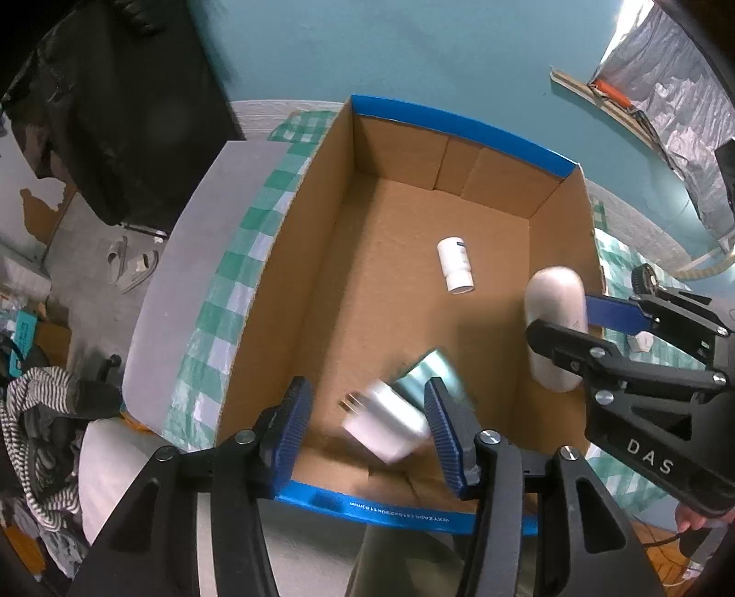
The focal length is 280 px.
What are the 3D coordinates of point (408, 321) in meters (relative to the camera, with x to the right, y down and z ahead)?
(0.039, 0.011, 0.256)

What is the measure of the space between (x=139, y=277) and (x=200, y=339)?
3.805 ft

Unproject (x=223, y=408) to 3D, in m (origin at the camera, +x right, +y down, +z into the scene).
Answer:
(-0.077, 0.054, 0.131)

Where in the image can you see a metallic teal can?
(427,372)

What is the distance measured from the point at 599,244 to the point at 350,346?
0.361 metres

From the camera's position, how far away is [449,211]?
286mm

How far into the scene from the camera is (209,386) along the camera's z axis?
0.778 feet

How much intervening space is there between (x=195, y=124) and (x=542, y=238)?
994 millimetres

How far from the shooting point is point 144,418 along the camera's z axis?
224 mm

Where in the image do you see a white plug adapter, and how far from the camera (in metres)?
(386,427), 0.205 metres

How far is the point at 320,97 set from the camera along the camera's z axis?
711 mm

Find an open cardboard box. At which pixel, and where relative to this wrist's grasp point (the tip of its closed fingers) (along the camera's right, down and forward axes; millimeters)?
[460,120], offset (81, -196, 61)

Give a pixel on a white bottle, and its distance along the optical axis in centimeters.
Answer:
[455,271], 24.5 centimeters

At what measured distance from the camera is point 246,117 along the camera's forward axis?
83.0 cm

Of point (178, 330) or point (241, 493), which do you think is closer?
point (241, 493)

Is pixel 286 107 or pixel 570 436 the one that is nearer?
pixel 570 436

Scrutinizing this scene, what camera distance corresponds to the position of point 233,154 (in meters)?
0.313

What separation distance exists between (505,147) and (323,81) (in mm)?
747

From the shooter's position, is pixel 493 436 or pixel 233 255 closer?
pixel 493 436

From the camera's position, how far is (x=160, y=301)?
0.848 feet

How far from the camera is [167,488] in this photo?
4.7 cm
